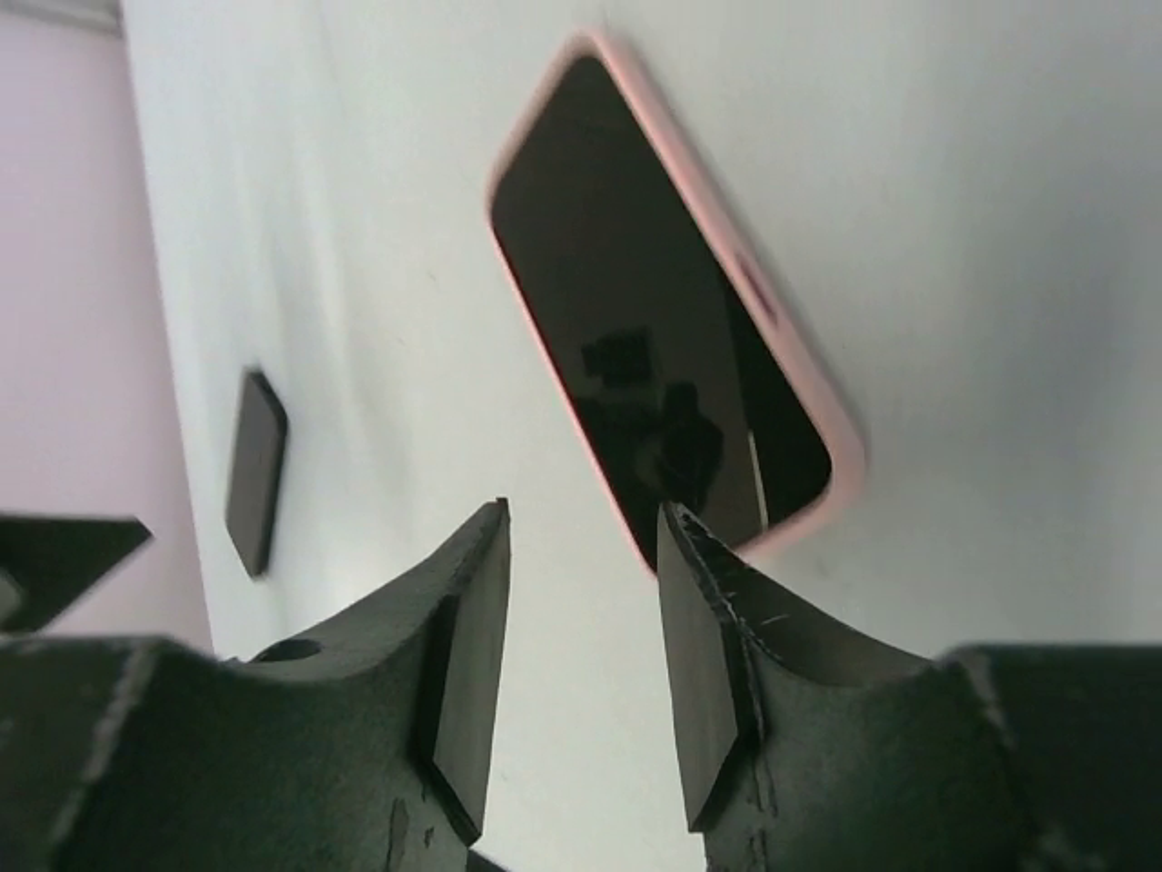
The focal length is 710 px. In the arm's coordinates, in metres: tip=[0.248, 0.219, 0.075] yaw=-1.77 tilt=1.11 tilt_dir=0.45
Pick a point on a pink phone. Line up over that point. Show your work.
Pink phone: at (703, 404)
Where the gripper would land: (723, 496)
Error right in the picture ≈ -0.006 m
Error up in the picture ≈ 0.023 m
Picture right, in the arm's axes = (cos(yaw), sin(yaw)) = (cos(-1.77), sin(-1.77)) = (-0.198, -0.980)
Picture up, in the arm's axes = (-sin(yaw), cos(yaw)) = (0.980, -0.198)
Move = error right * picture right + error up * picture up = -0.006 * (-0.198, -0.980) + 0.023 * (0.980, -0.198) = (0.024, 0.001) m
Target = tip + move = (0.248, 0.219) + (0.024, 0.001) = (0.272, 0.220) m
Distance to move = sqrt(0.024^2 + 0.001^2) = 0.024 m
Lined up already (within 0.02 m)? 0.024 >= 0.02, so no
